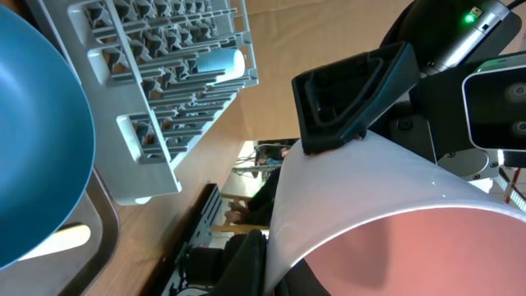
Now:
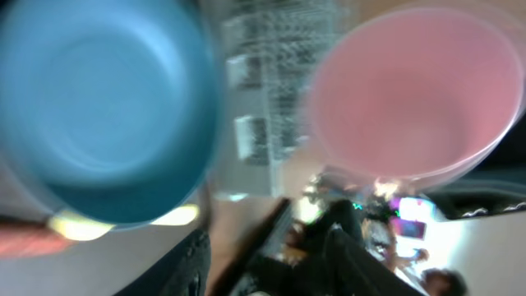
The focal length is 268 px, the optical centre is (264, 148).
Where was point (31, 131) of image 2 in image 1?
out of view
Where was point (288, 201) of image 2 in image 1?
[213, 185]
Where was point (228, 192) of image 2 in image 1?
[132, 197]
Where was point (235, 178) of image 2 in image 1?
[134, 181]
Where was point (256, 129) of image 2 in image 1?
[141, 126]
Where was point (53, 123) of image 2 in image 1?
out of view
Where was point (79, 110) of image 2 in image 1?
out of view
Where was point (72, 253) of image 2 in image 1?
out of view
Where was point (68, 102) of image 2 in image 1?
out of view
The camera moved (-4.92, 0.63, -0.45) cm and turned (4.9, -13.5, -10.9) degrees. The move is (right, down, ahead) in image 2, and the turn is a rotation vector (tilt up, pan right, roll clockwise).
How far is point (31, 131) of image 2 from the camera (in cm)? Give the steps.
Match in image 1: out of view, so can't triangulate
Estimated depth ≈ 19.1 cm
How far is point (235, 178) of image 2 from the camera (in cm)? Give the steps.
Match in image 1: (134, 181)
Lens distortion: small
Without the rotation = (134, 181) rotated by (-4.9, 13.5, 10.9) degrees = (198, 183)
Shift in x = 198 − 235 = -37 px
Pixels from centre = 198 − 264 = -66 px
Depth = (focal length × move right − pixels from centre × move ahead) / shift = (268 × (-4.92) − (-66) × (-0.45)) / (-37) = (-1318.56 − 29.7) / (-37) = -1348.26 / (-37) = 36.4 cm
